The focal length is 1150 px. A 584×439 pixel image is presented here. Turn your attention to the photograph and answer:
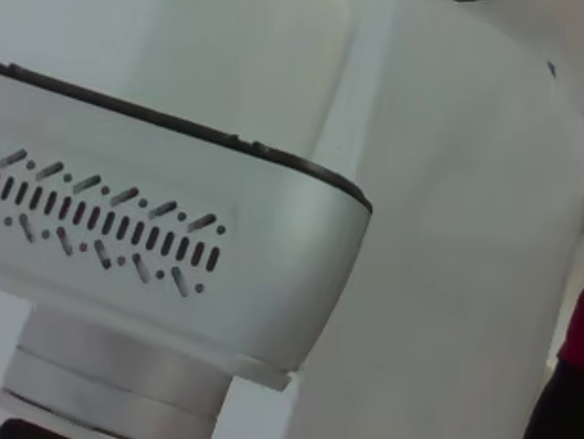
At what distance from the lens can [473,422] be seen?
1932 millimetres

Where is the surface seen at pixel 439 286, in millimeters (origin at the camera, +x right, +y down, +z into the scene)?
(241, 110, 1893)

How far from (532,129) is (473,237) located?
7.77 inches

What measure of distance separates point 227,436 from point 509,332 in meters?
1.050

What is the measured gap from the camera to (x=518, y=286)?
75.03 inches

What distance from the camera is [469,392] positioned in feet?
6.322

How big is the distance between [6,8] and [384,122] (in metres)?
0.989

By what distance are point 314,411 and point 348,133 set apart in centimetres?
103.4

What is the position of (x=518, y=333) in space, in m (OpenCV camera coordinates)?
(0.373, 0.188, 1.919)

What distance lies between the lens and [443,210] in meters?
1.869

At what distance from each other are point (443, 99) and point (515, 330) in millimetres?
402

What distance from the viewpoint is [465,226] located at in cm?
187.7

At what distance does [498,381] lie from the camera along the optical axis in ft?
6.325

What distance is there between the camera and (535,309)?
191.5 centimetres

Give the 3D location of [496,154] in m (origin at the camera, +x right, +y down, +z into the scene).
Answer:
(0.329, -0.106, 1.861)

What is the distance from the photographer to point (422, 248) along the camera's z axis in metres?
1.878

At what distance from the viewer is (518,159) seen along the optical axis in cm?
186.5
